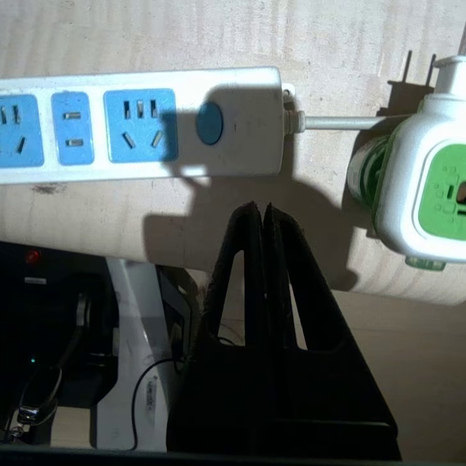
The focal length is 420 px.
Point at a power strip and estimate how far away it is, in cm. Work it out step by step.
Position in the image: (171, 123)
Edge pixels: (108, 74), (112, 179)
Apparent size = sqrt((112 - 108)^2 + (179 - 74)^2) = 105 px
True size ≈ 5.2 cm
Depth = focal length * true size / apparent size = 420 * 5.2 / 105 = 20.8 cm
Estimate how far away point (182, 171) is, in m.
0.218
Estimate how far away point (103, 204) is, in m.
0.254
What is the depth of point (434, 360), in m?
1.092
